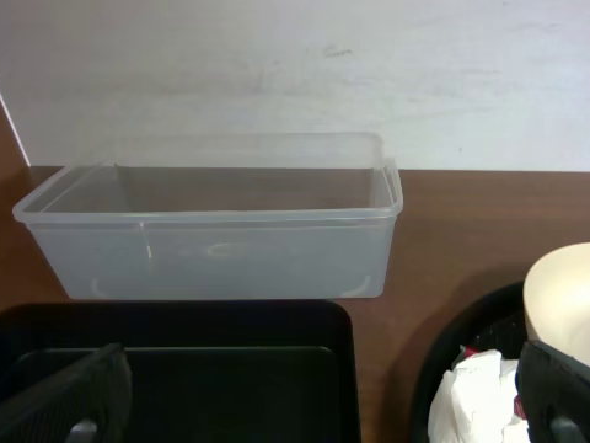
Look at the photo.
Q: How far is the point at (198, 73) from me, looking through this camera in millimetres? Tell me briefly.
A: Close to 570 millimetres.
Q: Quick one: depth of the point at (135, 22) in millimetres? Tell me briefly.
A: The camera is 546 millimetres from the point at (135, 22).
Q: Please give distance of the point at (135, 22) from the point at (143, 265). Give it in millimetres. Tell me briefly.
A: I get 373 millimetres.
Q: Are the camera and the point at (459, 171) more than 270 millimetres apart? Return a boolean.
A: True
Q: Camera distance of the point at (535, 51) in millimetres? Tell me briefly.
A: It's roughly 494 millimetres from the lens.
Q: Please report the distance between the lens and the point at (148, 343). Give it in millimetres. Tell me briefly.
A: About 320 millimetres from the camera.
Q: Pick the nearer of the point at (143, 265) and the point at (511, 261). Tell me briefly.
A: Going with the point at (143, 265).
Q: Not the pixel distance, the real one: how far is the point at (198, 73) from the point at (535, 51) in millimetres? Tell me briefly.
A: 454 millimetres or so.
